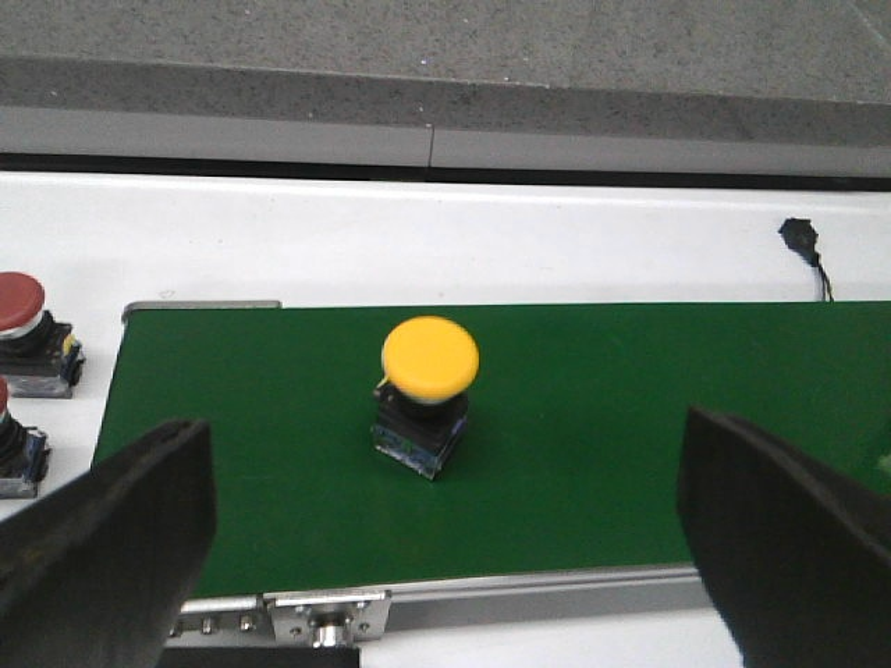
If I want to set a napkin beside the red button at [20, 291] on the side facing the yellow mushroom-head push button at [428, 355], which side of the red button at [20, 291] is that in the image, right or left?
right
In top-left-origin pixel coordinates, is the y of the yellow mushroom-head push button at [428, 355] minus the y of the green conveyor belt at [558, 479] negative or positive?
negative
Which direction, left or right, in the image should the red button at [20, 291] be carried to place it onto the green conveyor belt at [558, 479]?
right
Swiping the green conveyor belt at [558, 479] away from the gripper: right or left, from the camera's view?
right
